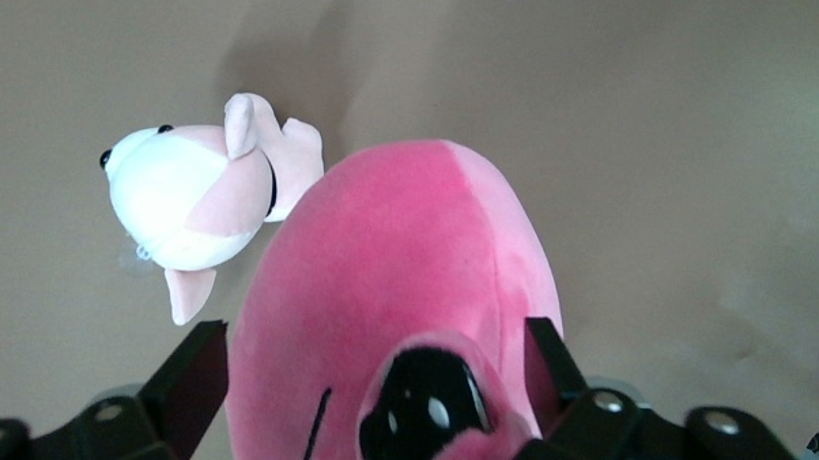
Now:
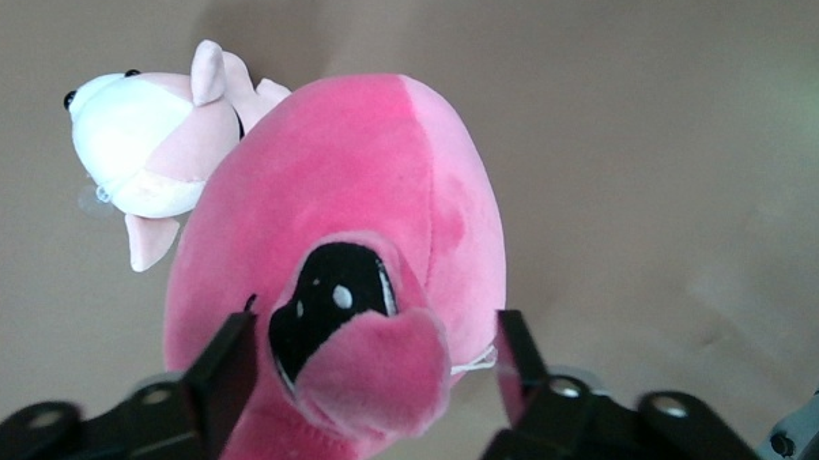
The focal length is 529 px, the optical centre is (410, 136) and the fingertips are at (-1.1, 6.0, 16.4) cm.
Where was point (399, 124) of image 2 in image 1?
[456, 202]
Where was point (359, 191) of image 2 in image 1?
[428, 279]
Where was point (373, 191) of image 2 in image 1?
[441, 278]
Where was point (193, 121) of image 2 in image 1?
[229, 176]
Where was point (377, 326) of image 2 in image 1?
[481, 449]
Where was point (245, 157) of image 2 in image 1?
[304, 239]
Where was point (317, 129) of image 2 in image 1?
[376, 212]
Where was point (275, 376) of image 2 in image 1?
out of view
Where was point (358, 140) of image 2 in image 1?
[419, 223]
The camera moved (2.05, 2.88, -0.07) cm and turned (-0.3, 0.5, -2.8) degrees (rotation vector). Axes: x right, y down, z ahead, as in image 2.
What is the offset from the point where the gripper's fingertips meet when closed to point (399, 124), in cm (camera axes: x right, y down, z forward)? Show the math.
In image 1: (456, 202)
Lens distortion: small
Without the rotation = (456, 202) rotated by (0.3, -0.5, 2.8) degrees = (448, 201)
Disparity in y = 201 − 124 = 77 px
Pixels from centre = 201 − 136 = 65 px
Depth = (focal length × move down − pixels from centre × move ahead) / disparity = (529 × 2.88 − 65 × (-0.07)) / 77 = (1523.52 − (-4.55)) / 77 = 1528.07 / 77 = 19.8 cm
Right of the camera = (x − centre x) × depth / focal length = (399 − 410) × 19.8 / 529 = -0.4 cm
Down from the camera = (y − centre y) × depth / focal length = (124 − 136) × 19.8 / 529 = -0.4 cm
Offset = (right, down, depth) − fingertips = (-0.4, -0.4, 19.8) − (-1.1, 6.0, 16.4) = (0.7, -6.4, 3.4) cm
Between the fingers? no
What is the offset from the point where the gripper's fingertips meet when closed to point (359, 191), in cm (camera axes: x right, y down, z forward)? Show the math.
In image 1: (428, 279)
Lens distortion: small
Without the rotation = (428, 279) rotated by (0.3, -0.5, 2.8) degrees = (416, 277)
Disparity in y = 277 − 191 = 86 px
Pixels from centre = 277 − 136 = 141 px
Depth = (focal length × move down − pixels from centre × move ahead) / disparity = (529 × 2.88 − 141 × (-0.07)) / 86 = (1523.52 − (-9.87)) / 86 = 1533.39 / 86 = 17.8 cm
Right of the camera = (x − centre x) × depth / focal length = (359 − 410) × 17.8 / 529 = -1.7 cm
Down from the camera = (y − centre y) × depth / focal length = (191 − 136) × 17.8 / 529 = 1.9 cm
Offset = (right, down, depth) − fingertips = (-1.7, 1.9, 17.8) − (-1.1, 6.0, 16.4) = (-0.6, -4.1, 1.4) cm
Between the fingers? no
